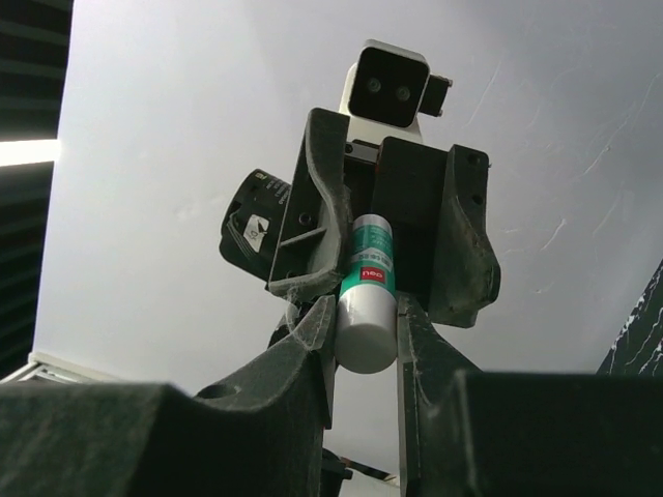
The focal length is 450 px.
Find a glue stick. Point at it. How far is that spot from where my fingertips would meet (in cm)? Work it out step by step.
Where the fingertips would meet: at (368, 306), depth: about 14.9 cm
Glue stick: at (365, 352), depth: about 13.0 cm
Forward = object depth - fingertip depth = 13.0 - 14.9 = -1.9 cm
Right of the fingertips: about 0.0 cm
Down from the fingertips: about 1.1 cm
Straight-line distance = sqrt(forward^2 + right^2 + down^2) = sqrt((-1.9)^2 + 0.0^2 + 1.1^2) = 2.2 cm
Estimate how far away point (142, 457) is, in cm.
3.6
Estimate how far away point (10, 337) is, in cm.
232.3
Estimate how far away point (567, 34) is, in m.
0.609
